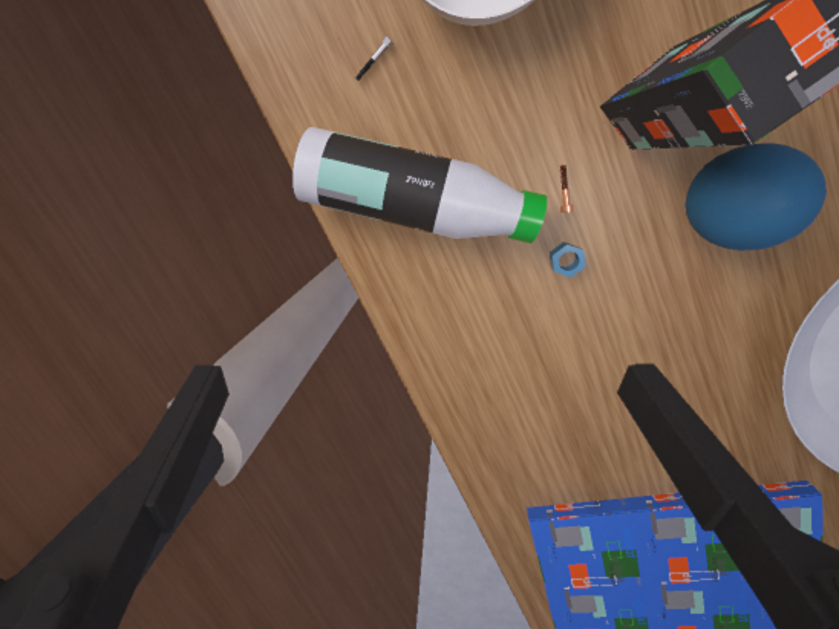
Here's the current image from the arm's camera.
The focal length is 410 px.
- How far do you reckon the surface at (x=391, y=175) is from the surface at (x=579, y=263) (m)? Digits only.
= 0.135
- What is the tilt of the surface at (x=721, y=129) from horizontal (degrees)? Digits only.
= 90
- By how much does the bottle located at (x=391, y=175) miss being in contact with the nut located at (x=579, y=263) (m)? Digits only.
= 0.022
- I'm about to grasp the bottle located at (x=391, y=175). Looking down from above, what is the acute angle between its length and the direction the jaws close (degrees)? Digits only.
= 12
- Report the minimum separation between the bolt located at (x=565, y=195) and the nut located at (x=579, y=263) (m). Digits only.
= 0.020
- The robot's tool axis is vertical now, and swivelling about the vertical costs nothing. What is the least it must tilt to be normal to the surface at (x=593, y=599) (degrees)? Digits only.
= 0
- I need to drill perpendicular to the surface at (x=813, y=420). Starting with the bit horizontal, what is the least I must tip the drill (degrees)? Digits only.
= 59
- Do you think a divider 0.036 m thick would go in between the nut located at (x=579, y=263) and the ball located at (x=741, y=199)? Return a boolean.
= True
